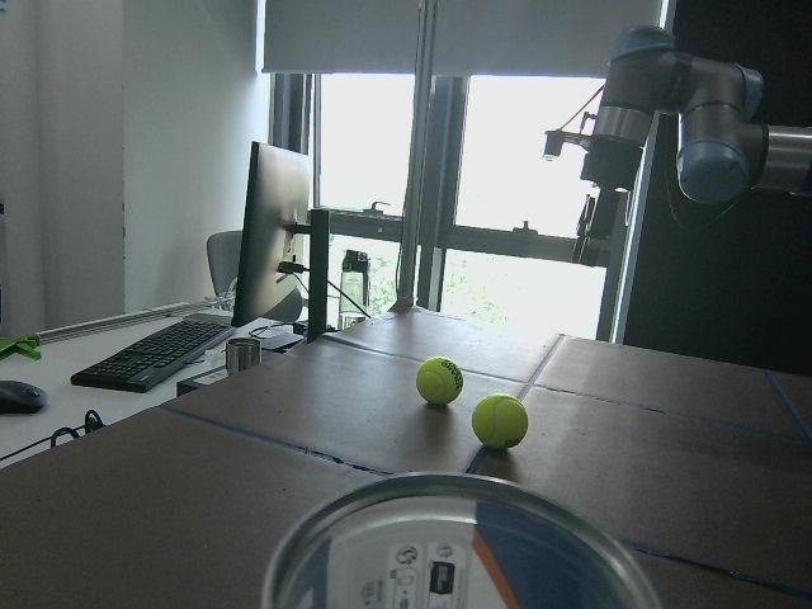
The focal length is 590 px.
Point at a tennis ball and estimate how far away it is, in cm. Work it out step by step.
Position in the image: (500, 415)
Opposite edges: (472, 421), (527, 421)
Size in pixels = 527 - 472 = 55 px
Actual size ≈ 6.4 cm
Depth = focal length · actual size / size in pixels = 590 · 6.4 / 55 = 68.7 cm
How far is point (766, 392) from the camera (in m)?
1.038
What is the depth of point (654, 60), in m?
0.798
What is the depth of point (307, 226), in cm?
124.7
